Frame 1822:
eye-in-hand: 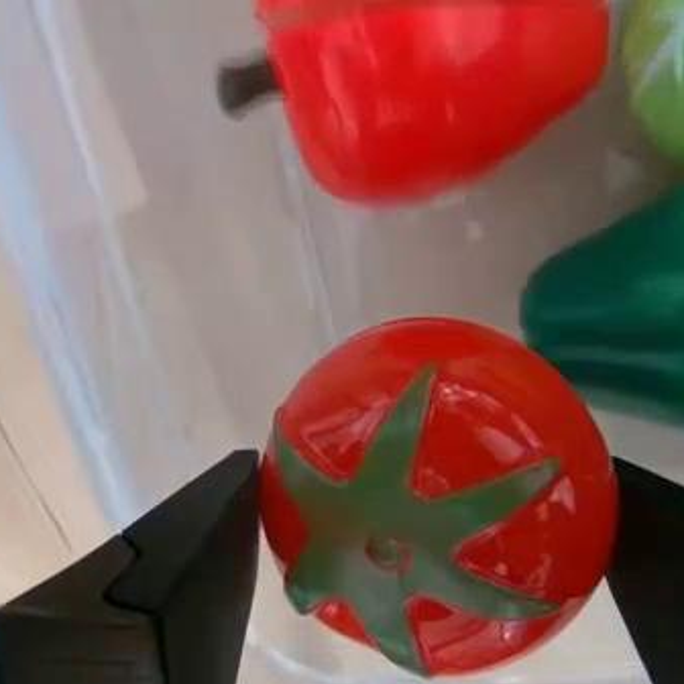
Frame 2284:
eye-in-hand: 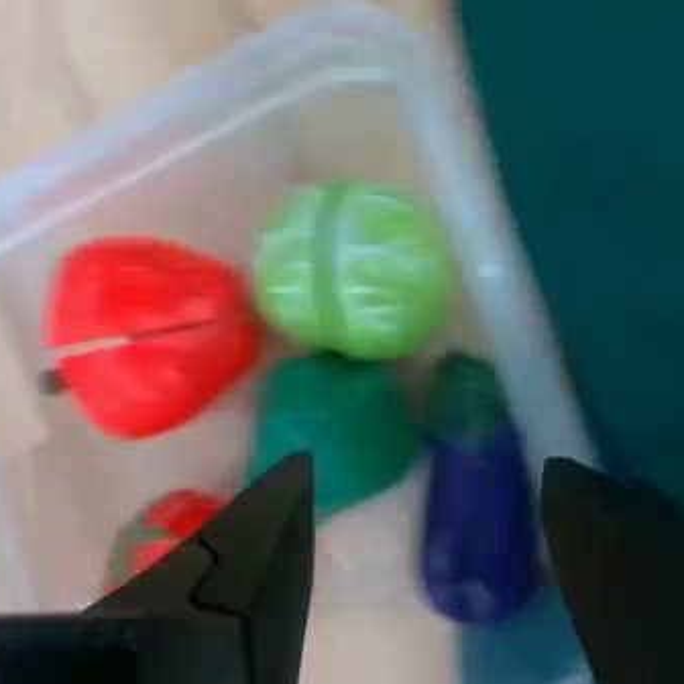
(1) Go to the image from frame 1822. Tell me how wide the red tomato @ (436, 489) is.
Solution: roughly 0.050 m
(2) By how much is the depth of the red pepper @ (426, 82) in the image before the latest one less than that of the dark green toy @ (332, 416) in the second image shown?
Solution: 0.076 m
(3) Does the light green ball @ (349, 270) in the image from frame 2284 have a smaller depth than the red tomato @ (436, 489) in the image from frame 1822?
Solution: no
